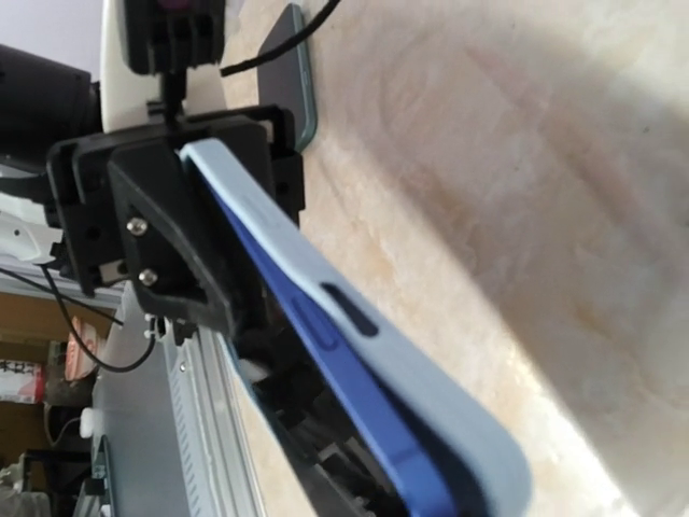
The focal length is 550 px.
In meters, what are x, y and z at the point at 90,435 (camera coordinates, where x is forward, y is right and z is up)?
(0.899, -0.440, -0.313)

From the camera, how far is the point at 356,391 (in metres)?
0.101

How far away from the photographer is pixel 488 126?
0.774 feet

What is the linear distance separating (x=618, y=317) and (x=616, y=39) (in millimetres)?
103

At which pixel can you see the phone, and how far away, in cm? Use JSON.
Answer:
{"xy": [324, 345], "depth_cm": 10.8}

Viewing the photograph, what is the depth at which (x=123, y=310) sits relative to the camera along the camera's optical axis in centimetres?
81.0

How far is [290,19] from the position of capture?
1.401 ft

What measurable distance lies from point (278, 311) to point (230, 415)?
29.0 cm

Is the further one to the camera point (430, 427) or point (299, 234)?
point (299, 234)

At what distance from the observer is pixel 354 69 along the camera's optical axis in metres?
0.345

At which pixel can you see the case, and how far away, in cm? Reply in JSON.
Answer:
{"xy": [431, 377], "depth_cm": 10.0}

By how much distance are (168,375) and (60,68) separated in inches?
15.05

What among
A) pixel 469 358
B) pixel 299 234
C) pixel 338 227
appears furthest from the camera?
pixel 338 227

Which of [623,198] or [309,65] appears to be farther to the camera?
[309,65]

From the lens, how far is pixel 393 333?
4.27 inches

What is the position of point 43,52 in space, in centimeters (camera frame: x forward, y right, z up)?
(59.1, -35.6, 24.9)

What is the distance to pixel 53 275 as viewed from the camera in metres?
0.789

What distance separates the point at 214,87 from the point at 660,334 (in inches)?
7.46

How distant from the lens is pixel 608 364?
0.169 m
